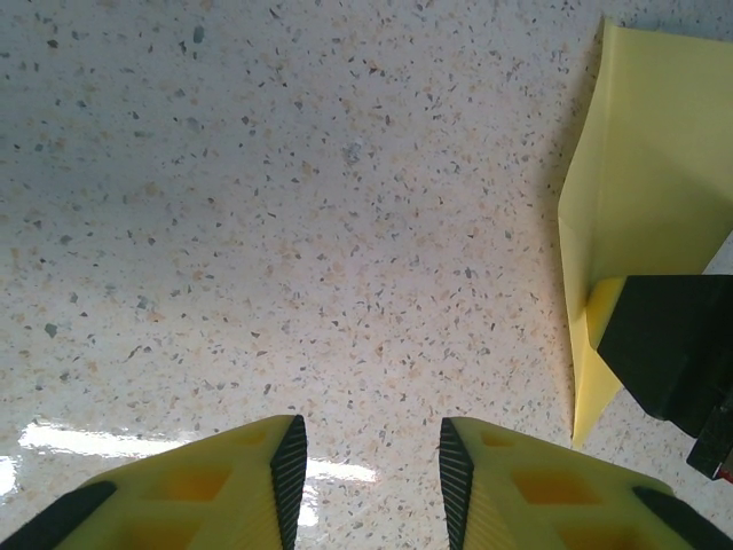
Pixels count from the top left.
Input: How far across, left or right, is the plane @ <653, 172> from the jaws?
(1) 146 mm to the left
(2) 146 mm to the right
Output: 2
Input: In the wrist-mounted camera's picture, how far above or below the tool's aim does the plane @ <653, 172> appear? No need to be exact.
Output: 15 mm up
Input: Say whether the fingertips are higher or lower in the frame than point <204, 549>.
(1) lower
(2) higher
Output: 2
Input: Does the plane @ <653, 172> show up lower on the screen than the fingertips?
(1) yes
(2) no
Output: 2
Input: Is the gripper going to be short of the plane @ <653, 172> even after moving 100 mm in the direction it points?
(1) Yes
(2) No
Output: 1
